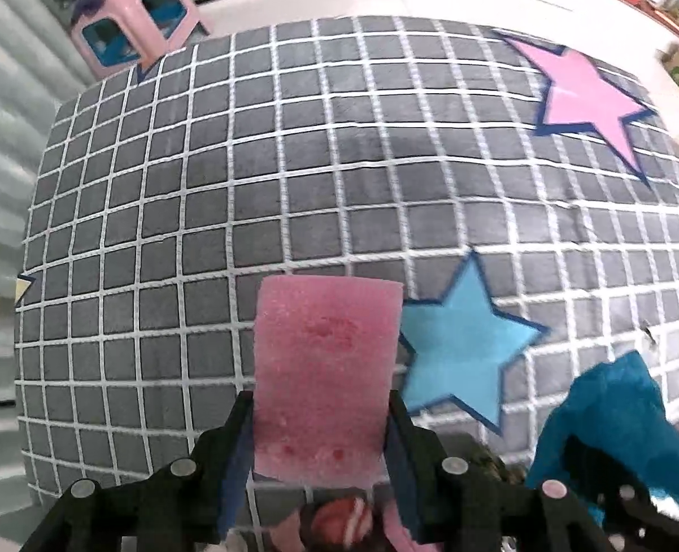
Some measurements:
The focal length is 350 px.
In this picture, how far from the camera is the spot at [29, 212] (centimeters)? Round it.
33 centimeters
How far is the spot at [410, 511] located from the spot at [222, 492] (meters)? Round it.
0.04 meters
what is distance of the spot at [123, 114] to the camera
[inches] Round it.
13 inches
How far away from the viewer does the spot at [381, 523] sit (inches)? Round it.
8 inches
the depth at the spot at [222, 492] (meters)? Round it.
0.06 meters
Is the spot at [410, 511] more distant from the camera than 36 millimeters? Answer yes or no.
yes
